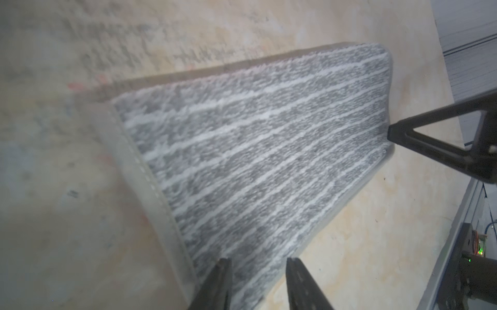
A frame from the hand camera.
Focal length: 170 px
forward reach from the gripper tips to the dishcloth @ (255, 161) (m):
0.035
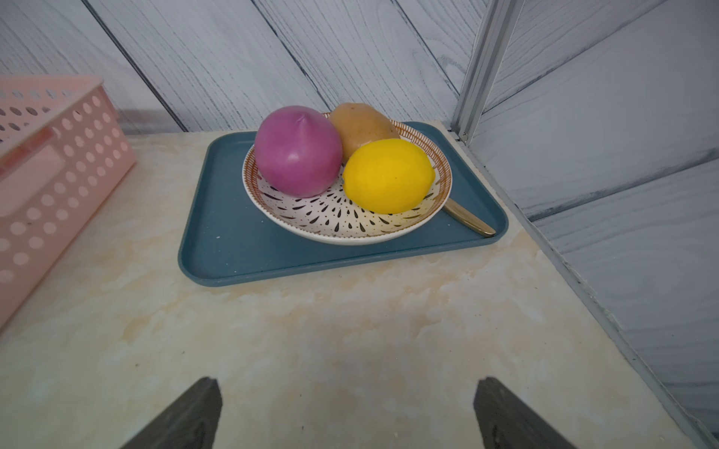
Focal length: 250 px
forward reach from the gripper tips to the gold utensil @ (471, 222) (m):
0.162
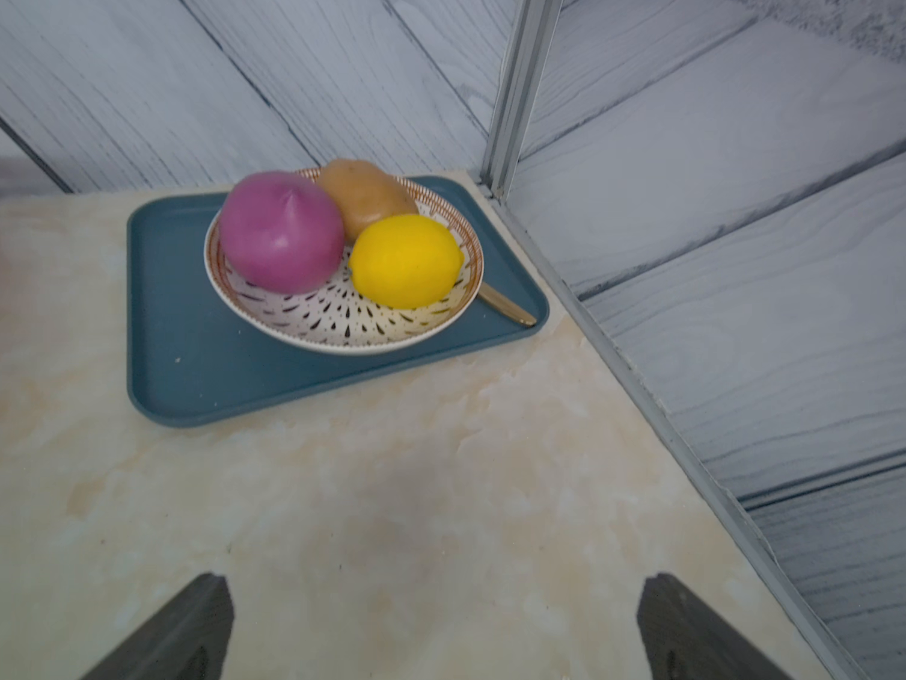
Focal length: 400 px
forward reach from the gripper tips to the blue tray @ (190, 354) (m):
0.168
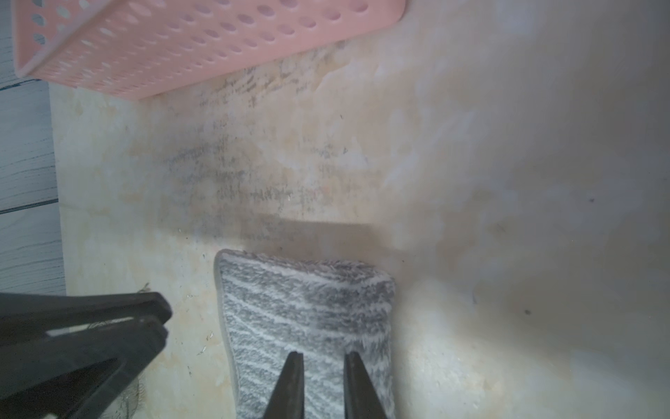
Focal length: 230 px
forward reach from the gripper tips to the square dishcloth @ (308, 308) (m):
0.023
